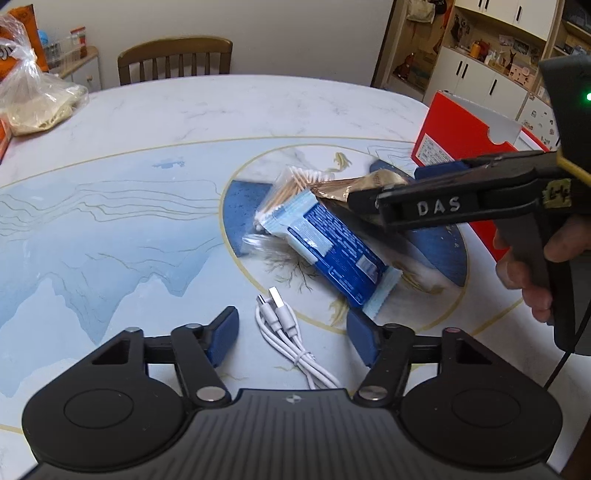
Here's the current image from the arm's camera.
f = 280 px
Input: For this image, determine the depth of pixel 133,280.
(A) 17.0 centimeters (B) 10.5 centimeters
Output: (A) 17.0 centimeters
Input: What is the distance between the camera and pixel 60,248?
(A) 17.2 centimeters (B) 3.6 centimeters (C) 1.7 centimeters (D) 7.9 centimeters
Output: (A) 17.2 centimeters
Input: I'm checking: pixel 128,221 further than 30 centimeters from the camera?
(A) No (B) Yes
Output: (A) No
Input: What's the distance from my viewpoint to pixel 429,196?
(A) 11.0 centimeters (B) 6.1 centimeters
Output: (A) 11.0 centimeters
